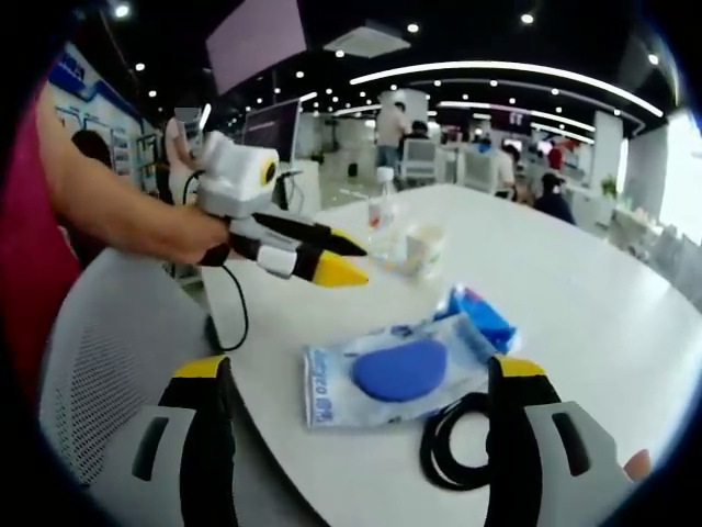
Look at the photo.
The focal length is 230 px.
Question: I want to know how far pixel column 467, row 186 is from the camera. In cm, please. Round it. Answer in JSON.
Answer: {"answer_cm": 255}

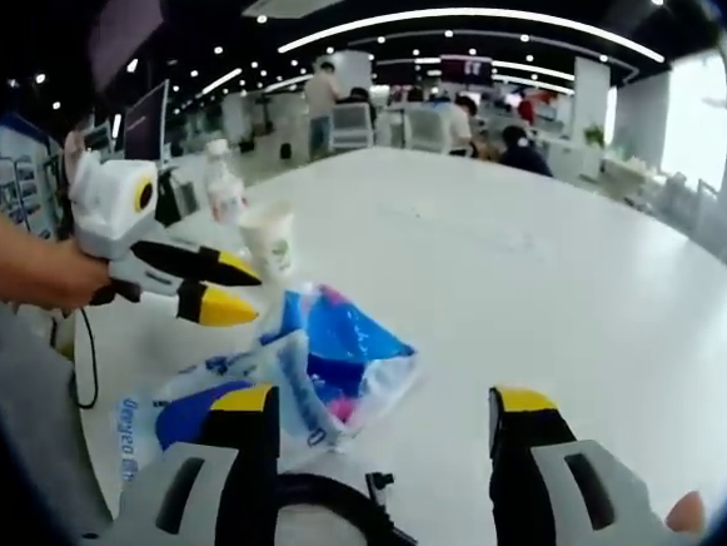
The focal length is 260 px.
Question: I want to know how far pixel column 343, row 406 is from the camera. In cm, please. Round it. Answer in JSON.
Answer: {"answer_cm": 16}

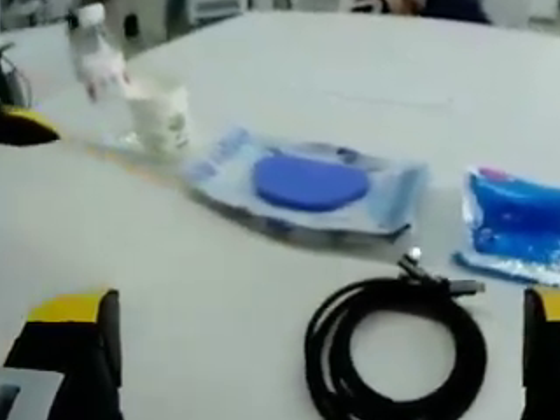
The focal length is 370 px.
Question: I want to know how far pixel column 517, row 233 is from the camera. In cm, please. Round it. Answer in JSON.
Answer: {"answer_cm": 25}

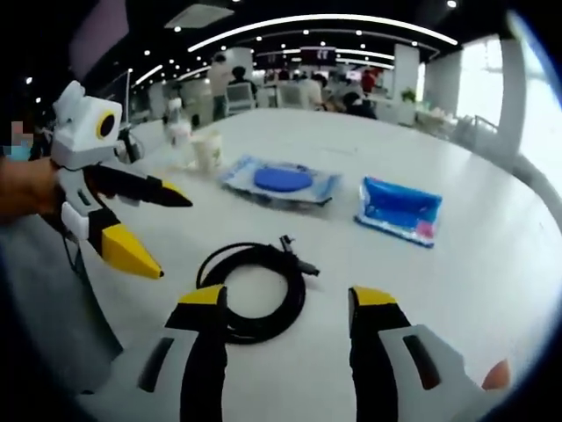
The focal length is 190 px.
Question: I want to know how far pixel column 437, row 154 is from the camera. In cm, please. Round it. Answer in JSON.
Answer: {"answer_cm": 49}

